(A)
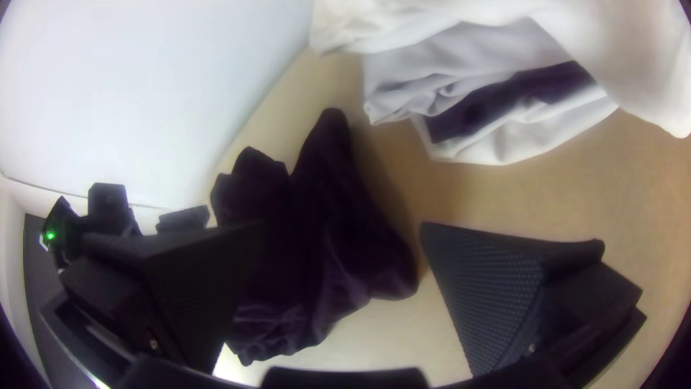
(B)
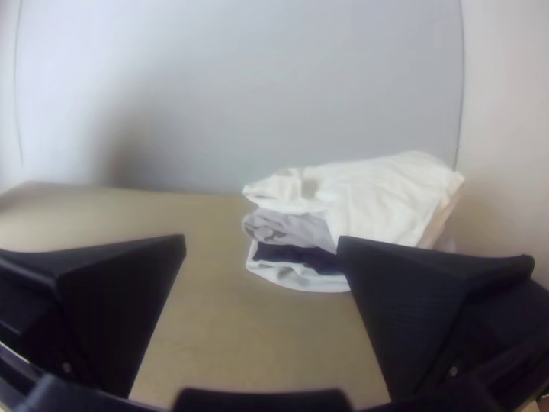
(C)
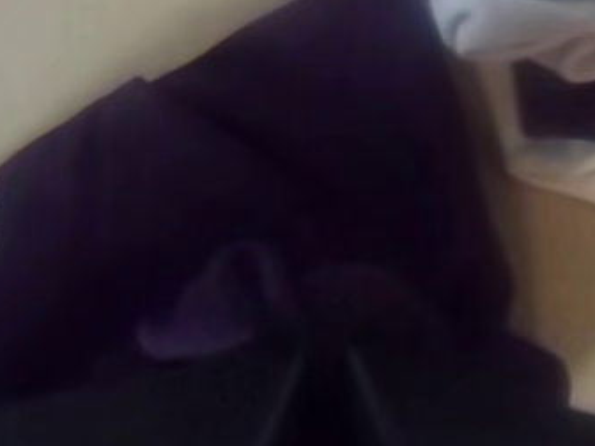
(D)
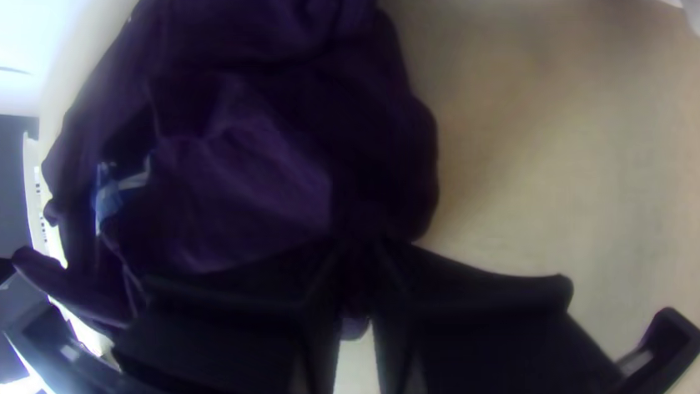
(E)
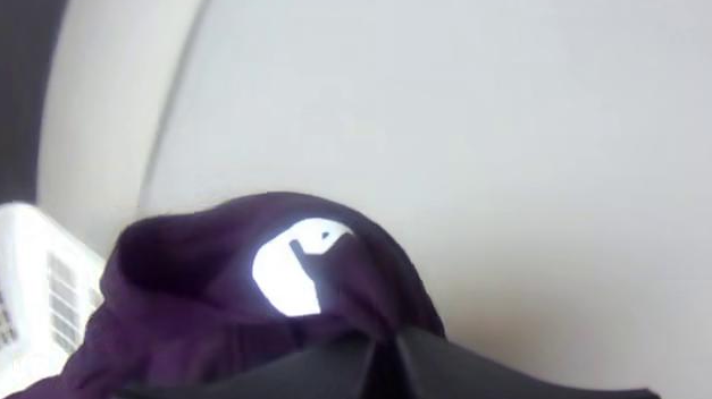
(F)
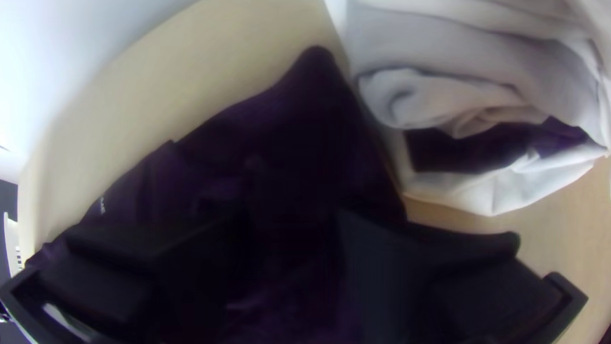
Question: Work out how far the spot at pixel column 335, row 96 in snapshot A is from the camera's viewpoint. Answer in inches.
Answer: About 11.1 inches.

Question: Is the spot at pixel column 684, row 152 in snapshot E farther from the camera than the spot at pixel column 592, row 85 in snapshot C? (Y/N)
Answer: Y.

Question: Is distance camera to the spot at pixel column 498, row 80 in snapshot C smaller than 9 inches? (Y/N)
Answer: Y.

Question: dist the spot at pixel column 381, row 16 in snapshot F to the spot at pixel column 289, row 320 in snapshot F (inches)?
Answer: About 6.2 inches.

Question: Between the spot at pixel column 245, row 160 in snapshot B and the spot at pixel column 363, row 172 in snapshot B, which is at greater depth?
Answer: The spot at pixel column 245, row 160 in snapshot B.

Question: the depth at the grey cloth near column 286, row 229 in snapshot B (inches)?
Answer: About 13.8 inches.

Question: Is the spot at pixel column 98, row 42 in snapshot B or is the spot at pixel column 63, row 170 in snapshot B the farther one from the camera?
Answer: The spot at pixel column 63, row 170 in snapshot B.

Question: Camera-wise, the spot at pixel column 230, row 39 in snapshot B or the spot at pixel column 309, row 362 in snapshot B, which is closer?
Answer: The spot at pixel column 309, row 362 in snapshot B.

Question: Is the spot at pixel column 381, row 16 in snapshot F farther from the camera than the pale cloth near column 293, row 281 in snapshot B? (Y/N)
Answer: N.

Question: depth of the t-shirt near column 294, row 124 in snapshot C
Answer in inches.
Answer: About 7.6 inches.

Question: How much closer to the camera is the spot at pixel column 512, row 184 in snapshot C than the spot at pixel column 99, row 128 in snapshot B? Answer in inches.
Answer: 21.2 inches.

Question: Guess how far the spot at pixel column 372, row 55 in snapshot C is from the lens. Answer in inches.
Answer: About 7.7 inches.

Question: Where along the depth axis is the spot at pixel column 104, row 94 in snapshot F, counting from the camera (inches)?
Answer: About 8.3 inches.

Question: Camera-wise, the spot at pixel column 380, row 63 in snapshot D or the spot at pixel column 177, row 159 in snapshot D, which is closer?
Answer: The spot at pixel column 380, row 63 in snapshot D.

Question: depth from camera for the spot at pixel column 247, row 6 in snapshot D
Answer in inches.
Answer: About 4.0 inches.

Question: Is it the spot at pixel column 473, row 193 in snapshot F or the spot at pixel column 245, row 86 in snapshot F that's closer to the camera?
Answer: The spot at pixel column 473, row 193 in snapshot F.

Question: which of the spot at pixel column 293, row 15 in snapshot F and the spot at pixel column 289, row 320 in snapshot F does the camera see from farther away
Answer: The spot at pixel column 293, row 15 in snapshot F.

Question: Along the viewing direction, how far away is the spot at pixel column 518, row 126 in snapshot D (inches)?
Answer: About 4.5 inches.

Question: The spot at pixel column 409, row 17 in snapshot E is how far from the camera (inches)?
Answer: About 21.9 inches.

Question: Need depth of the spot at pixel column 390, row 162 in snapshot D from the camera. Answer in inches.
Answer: About 4.3 inches.

